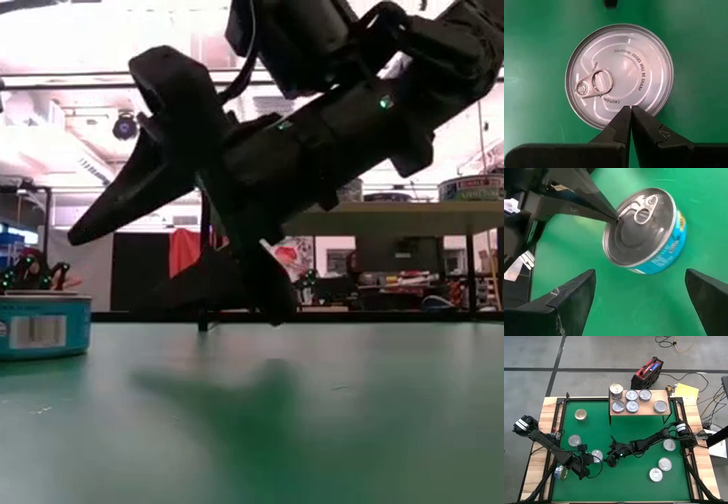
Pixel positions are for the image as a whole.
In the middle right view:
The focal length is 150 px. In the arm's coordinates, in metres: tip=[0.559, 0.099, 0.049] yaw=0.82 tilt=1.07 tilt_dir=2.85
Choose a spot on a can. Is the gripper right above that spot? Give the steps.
Can: pixel (644, 231)
Where the gripper would land: (670, 289)
Offset right in the image ≈ -0.003 m
Offset up in the image ≈ 0.048 m
Image right, in the arm's axes = (cos(yaw), sin(yaw)) = (cos(0.82), sin(0.82)) = (0.682, 0.731)
Image up, in the arm's axes = (-sin(yaw), cos(yaw)) = (-0.731, 0.682)
Move = offset right · image right + offset up · image up = -0.003 · (0.682, 0.731) + 0.048 · (-0.731, 0.682) = (-0.037, 0.031) m
New position = tip + move = (0.559, 0.099) + (-0.037, 0.031) = (0.522, 0.130) m
Distance to move = √((-0.037)² + 0.031²) = 0.048 m
Lined up (within 0.02 m)? 0.048 ≥ 0.02, so no
